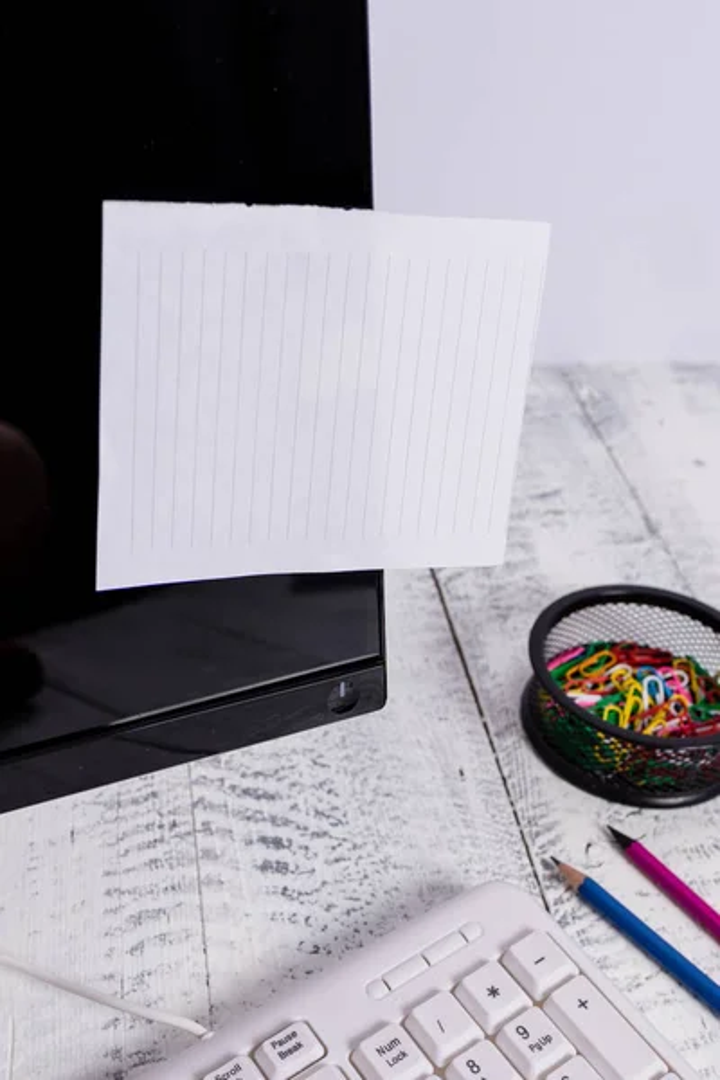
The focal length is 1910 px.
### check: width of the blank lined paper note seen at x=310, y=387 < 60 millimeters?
no

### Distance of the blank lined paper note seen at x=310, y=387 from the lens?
about 641 millimeters

